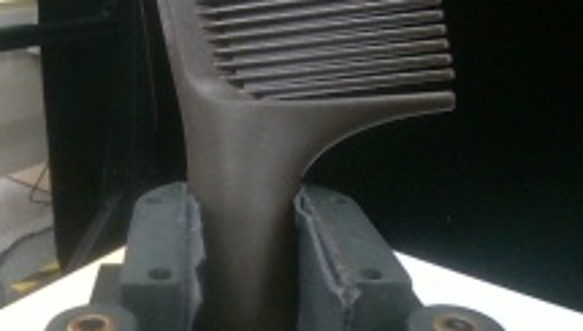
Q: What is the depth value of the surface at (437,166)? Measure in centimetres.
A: 66.7 centimetres
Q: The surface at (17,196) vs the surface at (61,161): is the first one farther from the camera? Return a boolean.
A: True
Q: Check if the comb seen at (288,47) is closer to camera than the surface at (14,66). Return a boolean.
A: True
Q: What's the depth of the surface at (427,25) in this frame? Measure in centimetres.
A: 10.0 centimetres
